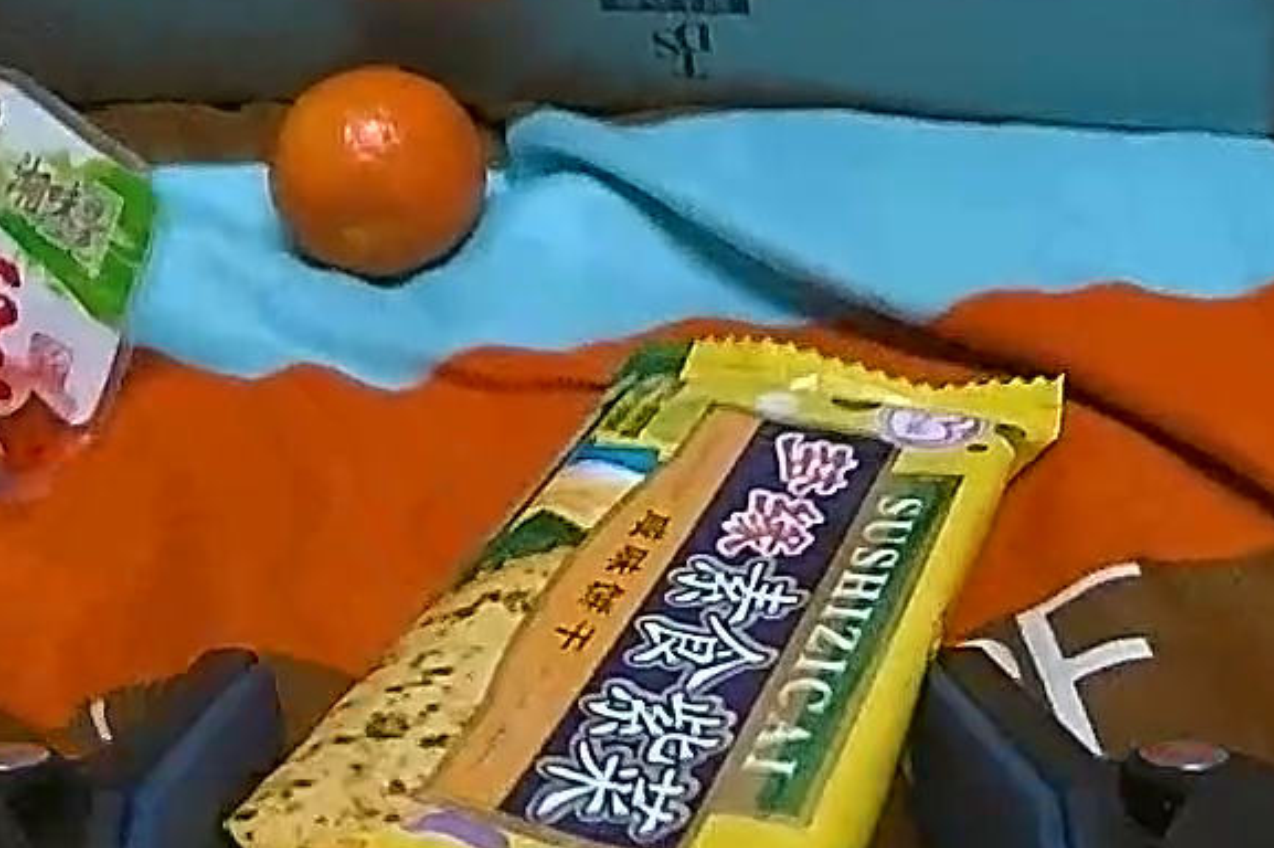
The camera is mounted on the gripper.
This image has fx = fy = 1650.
**Question:** Is the strip of image to the left of the tray at pixel (963, 36) wider than the strip to its right?
**Answer:** yes

**Question:** Sweeping sideways from the photo's centre, which direction gets you to the edge without ever passing the mandarin at pixel (374, 166), left or right?
**Answer:** right

